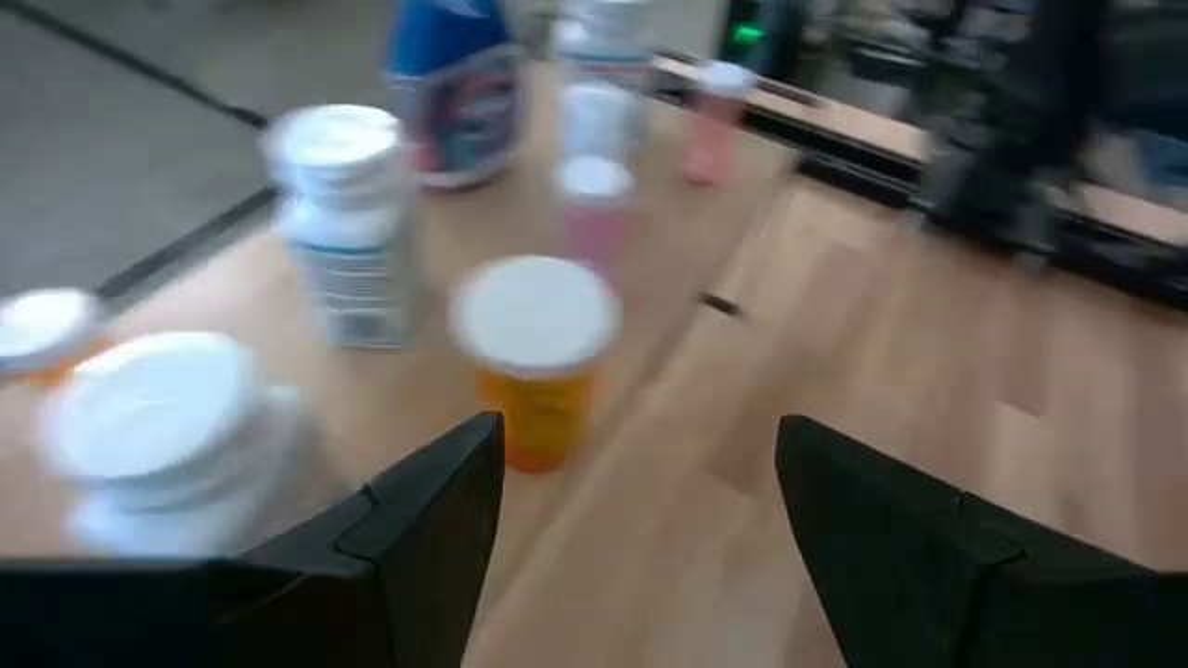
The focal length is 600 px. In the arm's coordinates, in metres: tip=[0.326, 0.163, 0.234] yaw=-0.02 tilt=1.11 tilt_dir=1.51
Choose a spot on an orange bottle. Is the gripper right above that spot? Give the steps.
Orange bottle: at (539, 362)
Going straight down, the gripper lands: below the image
Gap right in the image ≈ -0.024 m
Gap up in the image ≈ 0.048 m
Image right, in the arm's axes = (cos(yaw), sin(yaw)) = (cos(-0.02), sin(-0.02)) = (1.000, -0.020)
Image up, in the arm's axes = (-sin(yaw), cos(yaw)) = (0.020, 1.000)
Move = gap right × image right + gap up × image up = -0.024 × (1.000, -0.020) + 0.048 × (0.020, 1.000) = (-0.023, 0.048) m
New position = tip + move = (0.326, 0.163) + (-0.023, 0.048) = (0.303, 0.211) m
Length of the move = √((-0.023)² + 0.048²) = 0.053 m
Lined up (within 0.02 m)? 0.053 ≥ 0.02, so no
